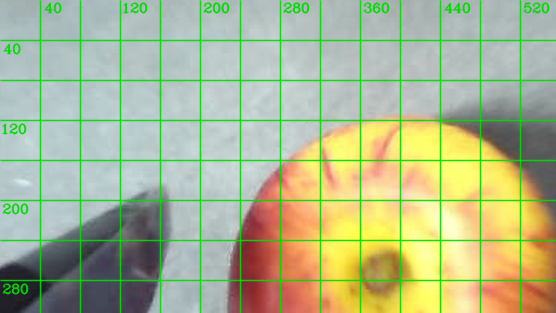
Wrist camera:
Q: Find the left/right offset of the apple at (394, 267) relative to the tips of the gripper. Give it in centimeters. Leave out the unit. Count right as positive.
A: +0.3
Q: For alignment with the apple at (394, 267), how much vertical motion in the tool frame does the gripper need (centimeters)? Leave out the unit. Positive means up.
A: -0.4
